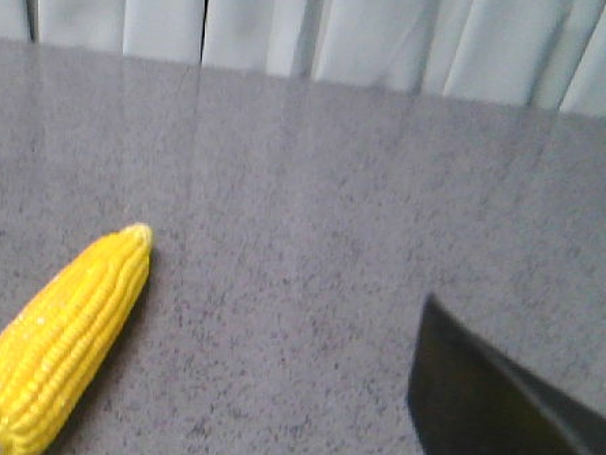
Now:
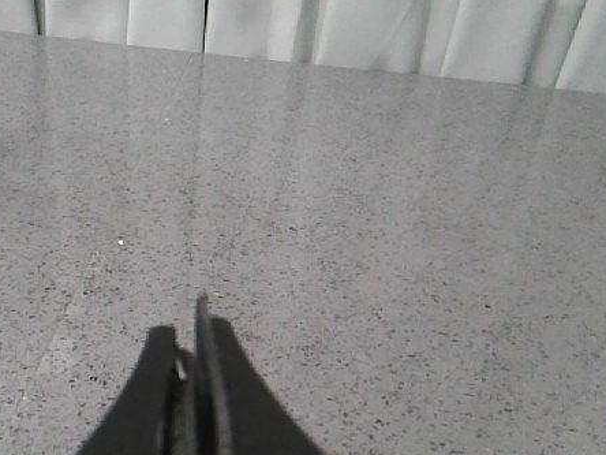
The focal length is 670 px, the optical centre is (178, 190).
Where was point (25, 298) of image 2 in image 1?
hidden
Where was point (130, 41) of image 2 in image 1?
[126, 51]
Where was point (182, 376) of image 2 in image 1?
on the gripper
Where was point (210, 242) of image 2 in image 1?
[201, 298]
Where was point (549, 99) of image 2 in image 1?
[552, 125]
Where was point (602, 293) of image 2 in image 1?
[598, 362]
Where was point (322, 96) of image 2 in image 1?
[321, 119]
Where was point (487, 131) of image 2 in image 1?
[488, 164]
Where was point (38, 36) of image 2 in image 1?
[31, 43]
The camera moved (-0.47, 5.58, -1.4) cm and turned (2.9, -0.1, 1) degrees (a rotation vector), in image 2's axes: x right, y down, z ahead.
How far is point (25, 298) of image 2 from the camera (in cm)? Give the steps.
Same point in image 1: hidden, so can't triangulate
Depth by eye ≈ 37.9 cm
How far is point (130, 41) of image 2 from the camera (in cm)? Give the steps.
Same point in image 1: (126, 51)
Lens distortion: small
Corrected for the turn = (126, 51) rotated by (-2.9, 0.1, -1) degrees = (126, 87)
Disparity in y = 87 - 41 = 46 px
Pixels from centre = 87 - 190 = -103 px
Depth = (focal length × move down - pixels from centre × move ahead) / disparity = (670 × 5.58 - (-103) × (-1.4)) / 46 = (3738.6 - 144.2) / 46 = 3594.4 / 46 = 78.1 cm
